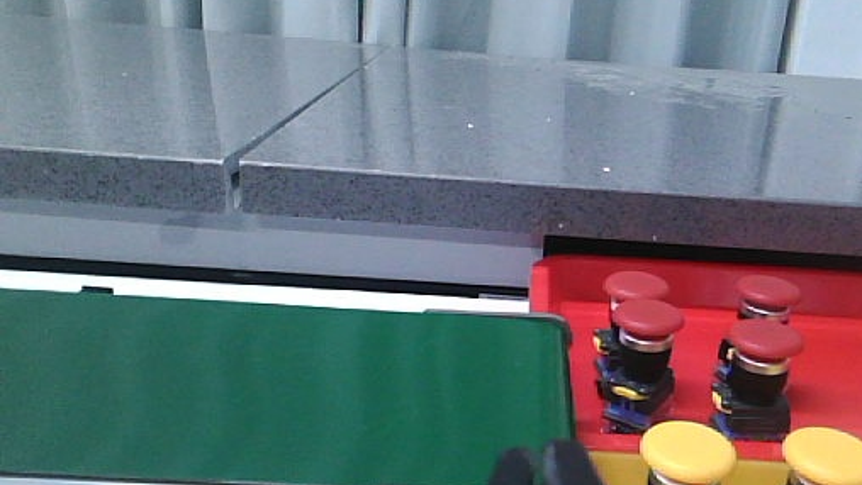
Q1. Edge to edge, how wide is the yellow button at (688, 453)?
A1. 3.7 cm

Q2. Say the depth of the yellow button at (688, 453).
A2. 32.8 cm

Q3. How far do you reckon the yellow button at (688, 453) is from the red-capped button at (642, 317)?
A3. 12.2 cm

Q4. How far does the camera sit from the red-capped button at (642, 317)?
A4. 43.9 cm

